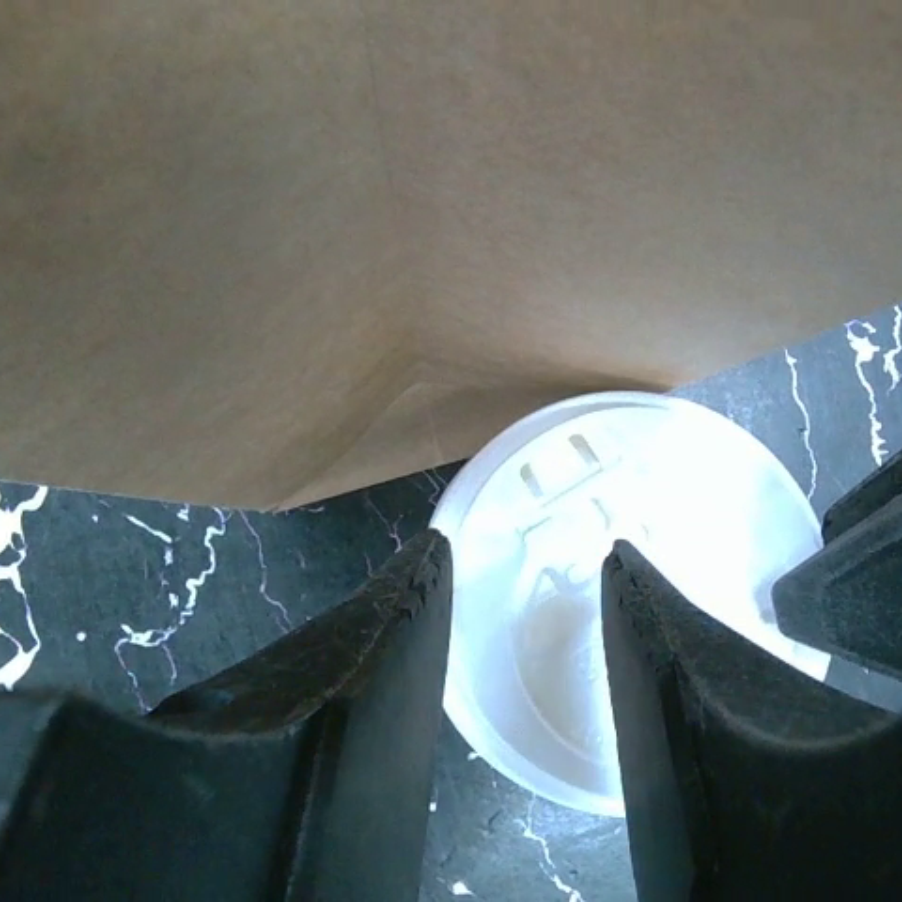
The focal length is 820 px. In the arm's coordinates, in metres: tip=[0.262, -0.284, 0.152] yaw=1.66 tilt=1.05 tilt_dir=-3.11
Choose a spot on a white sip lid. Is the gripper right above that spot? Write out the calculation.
White sip lid: pixel (619, 465)
Spot straight below the gripper: (518, 558)
Gap right in the picture ~ 0.021 m
Gap up in the picture ~ 0.019 m
Picture right, in the arm's axes = (cos(yaw), sin(yaw)) = (cos(1.66), sin(1.66)) = (-0.089, 0.996)
Picture up, in the arm's axes = (-sin(yaw), cos(yaw)) = (-0.996, -0.089)
Move = gap right * picture right + gap up * picture up = 0.021 * (-0.089, 0.996) + 0.019 * (-0.996, -0.089) = (-0.021, 0.019) m
New position = tip + move = (0.262, -0.284) + (-0.021, 0.019) = (0.241, -0.265) m
Distance to move = sqrt((-0.021)**2 + 0.019**2) = 0.028 m
Lined up (within 0.02 m)? 0.028 >= 0.02, so no
